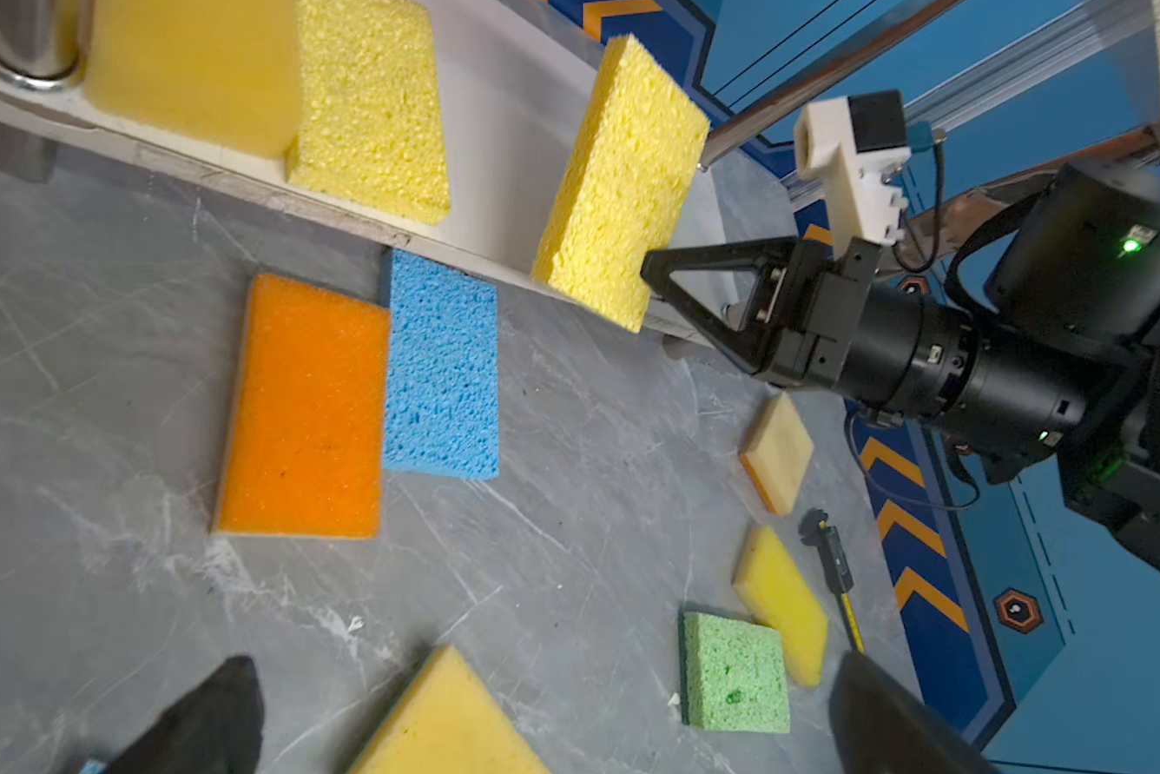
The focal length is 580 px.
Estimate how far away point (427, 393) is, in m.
0.33
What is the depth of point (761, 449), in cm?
56.9
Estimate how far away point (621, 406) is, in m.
0.47
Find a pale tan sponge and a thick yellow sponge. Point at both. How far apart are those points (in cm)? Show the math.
Pale tan sponge: pixel (191, 66), depth ≈ 21.5 cm
Thick yellow sponge: pixel (642, 135), depth ≈ 30.0 cm
Difference in the image plane ≈ 18.0 cm
Depth difference = 30.0 - 21.5 = 8.5 cm
Straight-line distance = √(difference in the image plane² + depth difference²) = √(18.0² + 8.5²) = 19.9 cm
